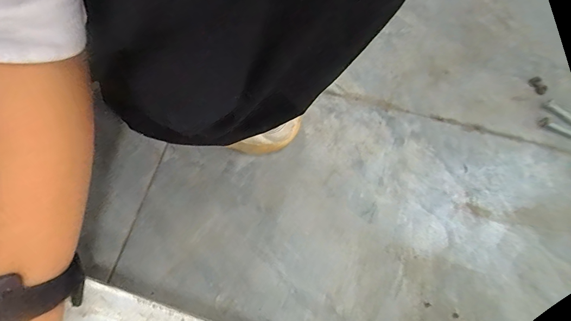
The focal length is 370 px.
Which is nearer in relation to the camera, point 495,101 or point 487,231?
point 487,231

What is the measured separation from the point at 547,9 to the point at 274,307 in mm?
508

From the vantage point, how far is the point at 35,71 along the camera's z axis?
0.159 metres

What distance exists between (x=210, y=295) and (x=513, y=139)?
1.439 ft

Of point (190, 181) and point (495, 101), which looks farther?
point (495, 101)

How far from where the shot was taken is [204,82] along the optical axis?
10.44 inches

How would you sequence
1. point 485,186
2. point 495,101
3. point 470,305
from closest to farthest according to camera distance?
1. point 470,305
2. point 485,186
3. point 495,101

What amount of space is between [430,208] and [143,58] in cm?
36.5

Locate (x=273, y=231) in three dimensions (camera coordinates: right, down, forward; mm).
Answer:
(-14, 86, 441)

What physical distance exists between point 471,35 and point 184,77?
47.7cm

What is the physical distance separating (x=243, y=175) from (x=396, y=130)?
21.2 centimetres

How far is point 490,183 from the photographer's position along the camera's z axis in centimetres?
46.8

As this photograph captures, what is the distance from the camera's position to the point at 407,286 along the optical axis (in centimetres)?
42.1

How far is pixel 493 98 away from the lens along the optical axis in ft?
1.708

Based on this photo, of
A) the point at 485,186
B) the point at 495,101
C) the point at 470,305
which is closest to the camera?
the point at 470,305

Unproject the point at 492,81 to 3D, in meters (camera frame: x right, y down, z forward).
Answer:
(0.296, -0.114, 0.524)

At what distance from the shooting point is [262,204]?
451mm

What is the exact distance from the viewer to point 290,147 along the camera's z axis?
18.50 inches

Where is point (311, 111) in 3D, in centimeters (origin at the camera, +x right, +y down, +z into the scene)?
(3.4, -6.5, 48.8)

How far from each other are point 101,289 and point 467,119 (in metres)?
0.499

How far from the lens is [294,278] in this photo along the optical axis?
16.55 inches

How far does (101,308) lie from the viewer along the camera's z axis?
0.388 m
